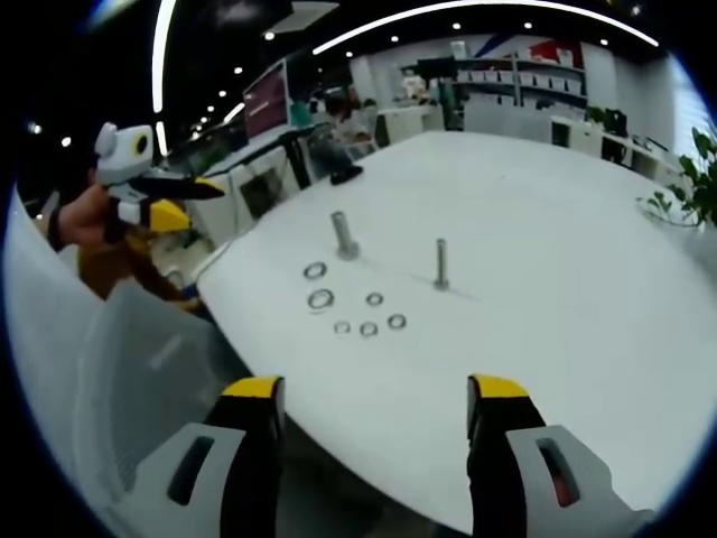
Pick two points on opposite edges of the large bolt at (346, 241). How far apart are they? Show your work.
Real size ≈ 7.0 cm
Edge pixels: (341, 212), (350, 261)
Size in pixels = √((350 − 341)² + (261 − 212)²) = 50 px
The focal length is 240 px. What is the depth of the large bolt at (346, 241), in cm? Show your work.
Distance = focal length × real size ÷ size in pixels = 240 × 7.0 ÷ 50 = 33.6 cm
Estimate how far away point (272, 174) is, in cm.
200.9
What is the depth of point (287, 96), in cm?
52.0
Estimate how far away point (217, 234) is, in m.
1.876
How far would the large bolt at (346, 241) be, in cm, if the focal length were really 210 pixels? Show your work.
Distance = focal length × real size ÷ size in pixels = 210 × 7.0 ÷ 50 = 29.4 cm
